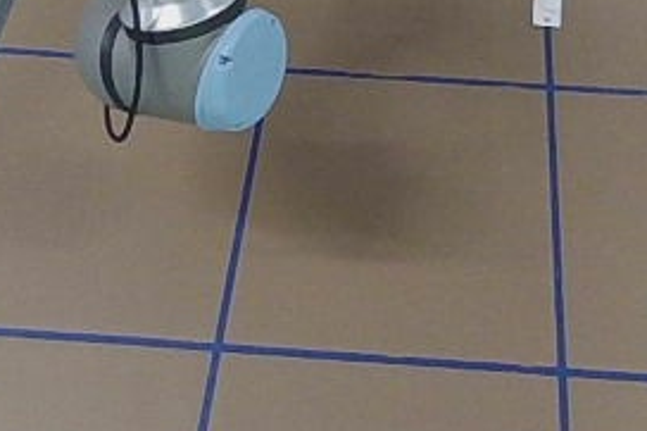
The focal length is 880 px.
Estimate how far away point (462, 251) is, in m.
1.091
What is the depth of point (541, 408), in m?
0.981
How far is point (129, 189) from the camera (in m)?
1.140
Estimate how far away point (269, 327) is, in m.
1.034
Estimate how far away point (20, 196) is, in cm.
113.3
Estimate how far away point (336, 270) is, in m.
1.077
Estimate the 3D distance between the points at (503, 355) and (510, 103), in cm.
35.8
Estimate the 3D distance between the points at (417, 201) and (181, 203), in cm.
30.2
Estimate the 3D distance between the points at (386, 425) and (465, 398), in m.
0.093
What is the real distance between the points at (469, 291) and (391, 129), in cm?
25.1
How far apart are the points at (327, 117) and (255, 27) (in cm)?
41.6
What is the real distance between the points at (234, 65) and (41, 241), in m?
0.478
